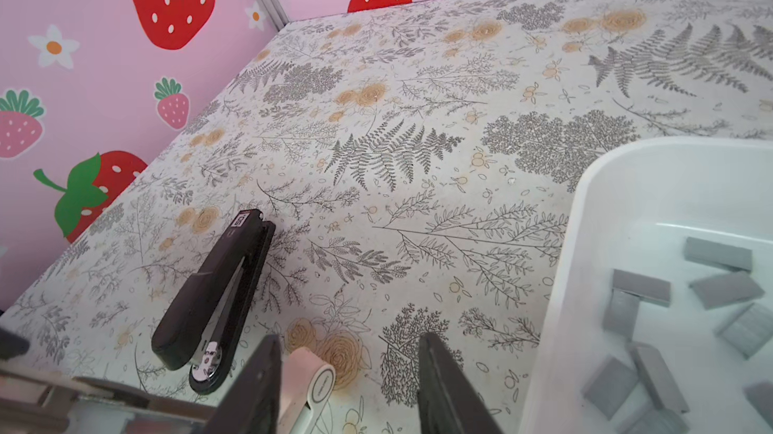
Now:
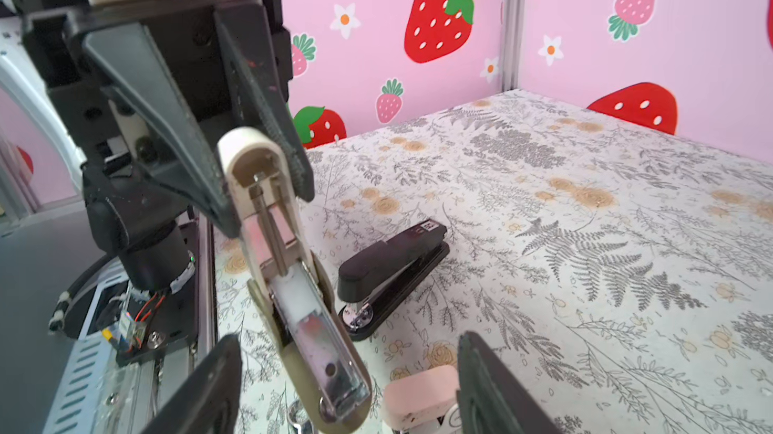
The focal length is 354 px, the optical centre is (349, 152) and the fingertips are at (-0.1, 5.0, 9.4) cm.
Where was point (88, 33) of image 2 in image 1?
out of view
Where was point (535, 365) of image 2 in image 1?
[370, 282]
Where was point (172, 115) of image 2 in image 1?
out of view
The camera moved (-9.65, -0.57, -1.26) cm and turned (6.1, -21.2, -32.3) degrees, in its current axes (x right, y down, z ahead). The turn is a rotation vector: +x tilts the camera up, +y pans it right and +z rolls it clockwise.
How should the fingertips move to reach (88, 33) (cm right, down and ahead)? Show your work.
In image 1: out of view, so can't triangulate
Depth by eye ~ 12.3 cm
Right of the camera ~ -9.1 cm
Down from the camera ~ -3.9 cm
From the fingertips = (right, down, depth) - fingertips = (-9.1, -3.9, 12.3) - (-0.1, 5.0, 9.4) = (-9.0, -8.9, 2.9) cm
Between the fingers? no
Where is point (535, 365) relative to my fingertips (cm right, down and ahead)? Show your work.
In image 1: (370, 282)
Lens distortion: small
Corrected for the turn = (370, 282) rotated by (-6.1, 21.2, 32.3) degrees = (412, 362)
Parallax in x = 412 - 535 = -123 px
Pixels from centre = 412 - 349 = 63 px
Depth = (focal length * move right - pixels from centre * move ahead) / parallax = (354 * (-9.65) - 63 * (-1.26)) / (-123) = (-3416.1 - (-79.38)) / (-123) = -3336.72 / (-123) = 27.1 cm
Right of the camera ~ 14.2 cm
Down from the camera ~ 15.3 cm
From the fingertips = (right, down, depth) - fingertips = (14.2, 15.3, 27.1) - (-0.1, 5.0, 9.4) = (14.3, 10.3, 17.7) cm
Between the fingers? no
